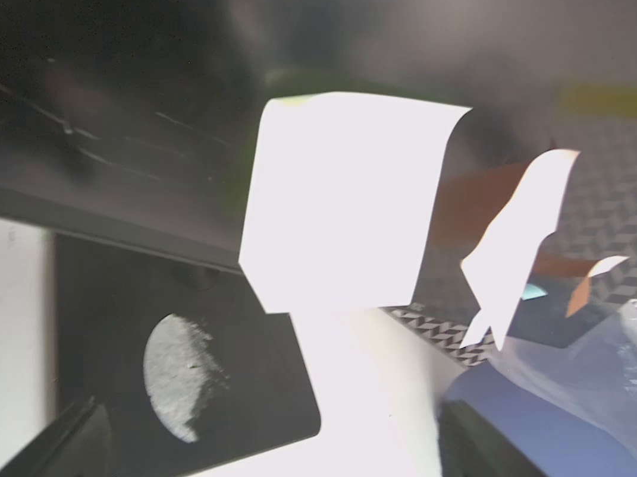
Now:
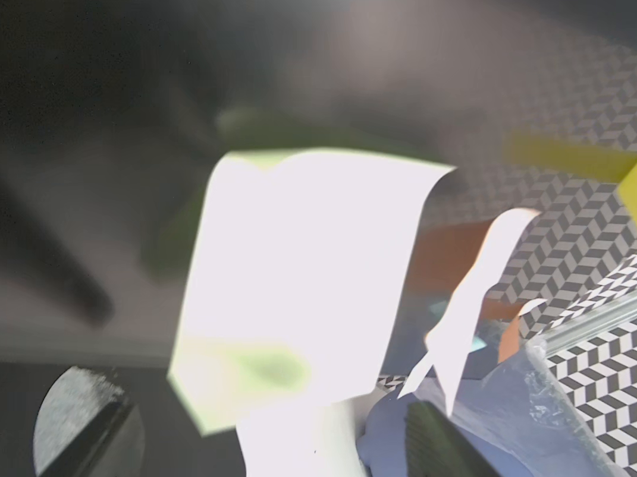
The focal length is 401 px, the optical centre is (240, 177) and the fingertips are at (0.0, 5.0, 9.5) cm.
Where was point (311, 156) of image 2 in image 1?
[334, 96]
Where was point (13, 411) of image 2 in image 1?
[128, 336]
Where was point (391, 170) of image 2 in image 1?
[411, 109]
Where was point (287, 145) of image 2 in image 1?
[320, 91]
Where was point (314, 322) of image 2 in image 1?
[346, 240]
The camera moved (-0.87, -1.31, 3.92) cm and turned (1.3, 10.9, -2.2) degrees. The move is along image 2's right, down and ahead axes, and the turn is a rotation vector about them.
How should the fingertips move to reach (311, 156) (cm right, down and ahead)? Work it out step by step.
Same point in image 1: (334, 96)
Lens distortion: small
Corrected for the turn = (334, 96) rotated by (-1.3, -10.9, 2.2) degrees = (259, 110)
Shift in x = 259 - 311 = -52 px
Pixels from centre = 259 - 240 = 19 px
Depth = (focal length * move right - pixels from centre * move ahead) / shift = (401 * (-0.87) - 19 * 3.92) / (-52) = (-348.87 - 74.48) / (-52) = -423.35 / (-52) = 8.1 cm
Right of the camera = (x - centre x) * depth / focal length = (311 - 240) * 8.1 / 401 = 1.4 cm
Down from the camera = (y - centre y) * depth / focal length = (156 - 177) * 8.1 / 401 = -0.4 cm
Offset = (right, down, depth) - fingertips = (1.4, -0.4, 8.1) - (0.0, 5.0, 9.5) = (1.4, -5.4, -1.4) cm
Would the fingertips close on that exact spot? no
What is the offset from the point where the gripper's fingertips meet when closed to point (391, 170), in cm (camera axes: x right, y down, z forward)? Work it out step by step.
Same point in image 1: (411, 109)
Lens distortion: small
Corrected for the turn = (411, 109) rotated by (-1.3, -10.9, 2.2) degrees = (328, 127)
Shift in x = 328 - 391 = -63 px
Pixels from centre = 328 - 240 = 88 px
Depth = (focal length * move right - pixels from centre * move ahead) / shift = (401 * (-0.87) - 88 * 3.92) / (-63) = (-348.87 - 344.96) / (-63) = -693.83 / (-63) = 11.0 cm
Right of the camera = (x - centre x) * depth / focal length = (391 - 240) * 11.0 / 401 = 4.1 cm
Down from the camera = (y - centre y) * depth / focal length = (170 - 177) * 11.0 / 401 = -0.2 cm
Offset = (right, down, depth) - fingertips = (4.1, -0.2, 11.0) - (0.0, 5.0, 9.5) = (4.1, -5.2, 1.5) cm
Would the fingertips close on that exact spot? no
